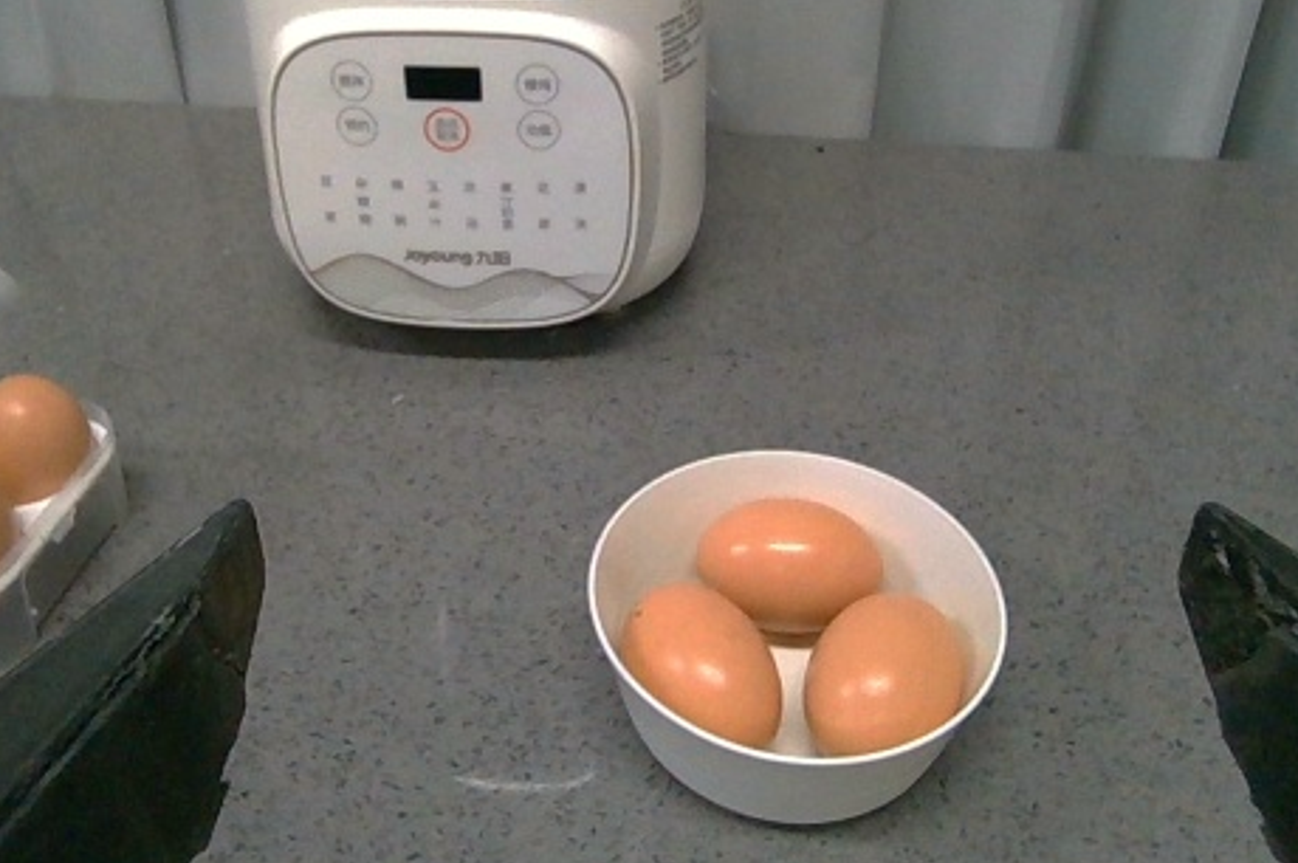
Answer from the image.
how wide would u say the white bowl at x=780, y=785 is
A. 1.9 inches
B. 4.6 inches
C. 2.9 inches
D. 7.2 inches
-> B
